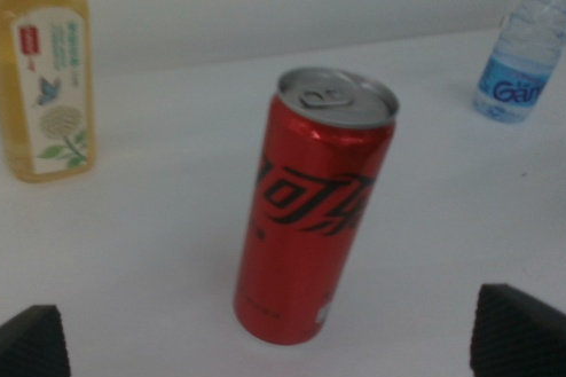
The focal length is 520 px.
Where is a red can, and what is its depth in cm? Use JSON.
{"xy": [330, 127], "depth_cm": 20.8}
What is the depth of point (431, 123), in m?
0.53
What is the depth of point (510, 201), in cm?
44.0
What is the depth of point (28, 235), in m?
0.34
